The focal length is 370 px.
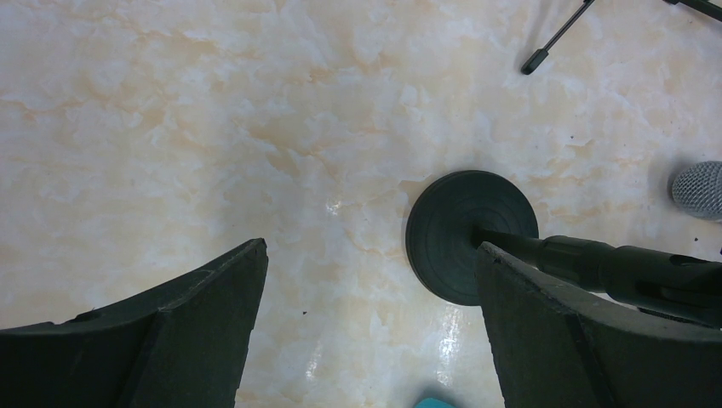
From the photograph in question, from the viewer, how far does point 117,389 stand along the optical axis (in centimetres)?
6.4

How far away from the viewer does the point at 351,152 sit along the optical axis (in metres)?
0.289

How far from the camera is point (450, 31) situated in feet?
0.980

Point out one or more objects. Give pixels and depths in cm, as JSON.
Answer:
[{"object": "silver grille", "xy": [699, 189], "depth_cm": 30.0}]

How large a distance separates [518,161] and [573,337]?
25.6 centimetres

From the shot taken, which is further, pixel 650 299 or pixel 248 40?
pixel 248 40

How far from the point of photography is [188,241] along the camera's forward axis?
10.72 inches

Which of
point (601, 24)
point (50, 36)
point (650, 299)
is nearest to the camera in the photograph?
point (650, 299)

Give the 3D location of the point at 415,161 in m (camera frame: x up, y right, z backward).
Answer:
(0.035, 0.039, -0.296)

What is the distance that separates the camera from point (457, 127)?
301mm

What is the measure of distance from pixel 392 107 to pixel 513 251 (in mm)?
144

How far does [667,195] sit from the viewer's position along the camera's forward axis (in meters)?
0.332

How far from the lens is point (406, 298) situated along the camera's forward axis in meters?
0.298

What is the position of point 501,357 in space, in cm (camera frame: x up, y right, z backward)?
(-4.9, 4.3, -11.7)

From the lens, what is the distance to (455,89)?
300mm

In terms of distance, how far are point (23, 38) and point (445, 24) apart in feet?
1.009

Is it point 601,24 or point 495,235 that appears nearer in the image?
point 495,235

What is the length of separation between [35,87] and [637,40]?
0.483 meters
